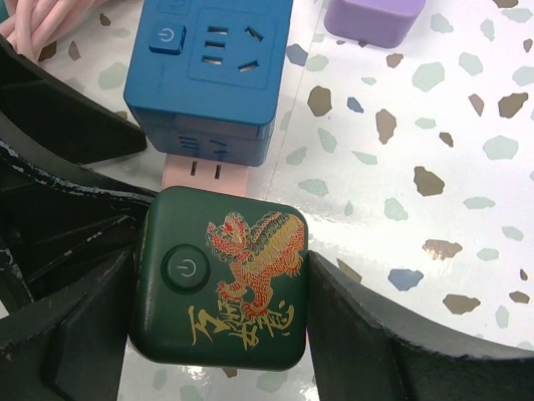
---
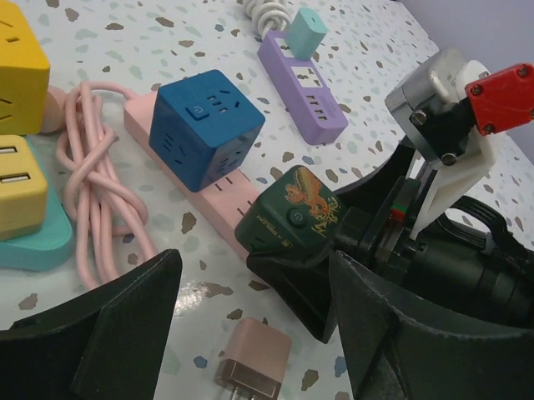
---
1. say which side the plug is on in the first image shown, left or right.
Right
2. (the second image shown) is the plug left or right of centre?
Left
